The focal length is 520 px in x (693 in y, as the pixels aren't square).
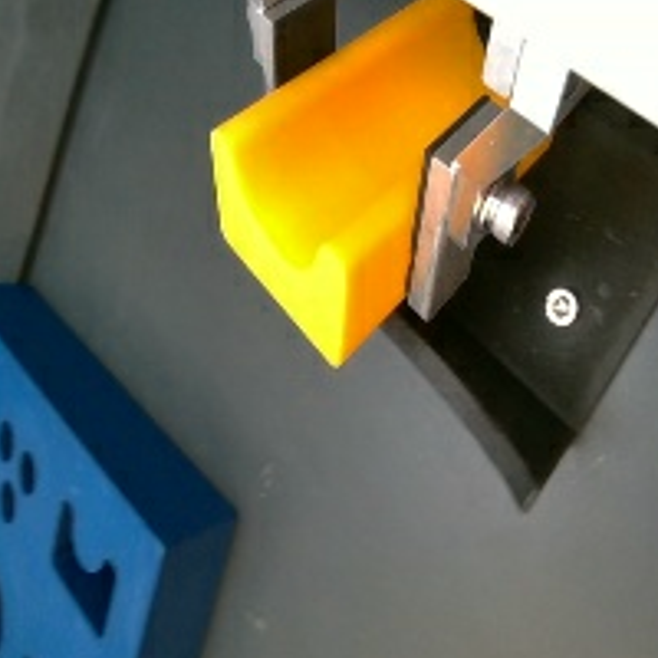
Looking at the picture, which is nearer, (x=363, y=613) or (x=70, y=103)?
(x=363, y=613)

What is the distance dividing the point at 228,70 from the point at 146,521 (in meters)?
0.176

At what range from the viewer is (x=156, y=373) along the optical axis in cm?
30.3

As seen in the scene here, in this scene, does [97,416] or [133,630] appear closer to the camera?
[133,630]

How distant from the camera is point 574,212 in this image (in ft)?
0.579

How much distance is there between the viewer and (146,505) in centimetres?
24.4

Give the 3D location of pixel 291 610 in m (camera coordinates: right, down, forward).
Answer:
(-0.018, 0.102, 0.251)

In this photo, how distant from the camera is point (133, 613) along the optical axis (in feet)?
0.780

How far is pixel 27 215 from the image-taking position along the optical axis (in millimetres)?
357

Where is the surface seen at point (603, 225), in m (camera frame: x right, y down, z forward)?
(0.092, -0.026, 0.172)

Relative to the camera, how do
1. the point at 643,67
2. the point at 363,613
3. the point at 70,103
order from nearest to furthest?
the point at 643,67
the point at 363,613
the point at 70,103

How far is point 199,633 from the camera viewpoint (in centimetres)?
27.5

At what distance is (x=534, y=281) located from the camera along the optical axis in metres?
0.184

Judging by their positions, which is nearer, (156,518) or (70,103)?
(156,518)

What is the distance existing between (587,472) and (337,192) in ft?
0.388

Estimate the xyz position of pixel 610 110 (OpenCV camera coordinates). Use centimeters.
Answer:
(9.3, -5.5, 16.9)

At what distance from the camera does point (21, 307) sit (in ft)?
1.132

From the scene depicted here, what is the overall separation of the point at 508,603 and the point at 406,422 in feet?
0.211

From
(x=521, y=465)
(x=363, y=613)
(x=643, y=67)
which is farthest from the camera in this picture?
(x=363, y=613)

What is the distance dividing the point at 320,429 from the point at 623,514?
4.90 inches

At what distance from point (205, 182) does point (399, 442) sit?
5.91 inches

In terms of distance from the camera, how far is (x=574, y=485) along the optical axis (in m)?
0.184

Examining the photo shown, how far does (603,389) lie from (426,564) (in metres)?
0.088
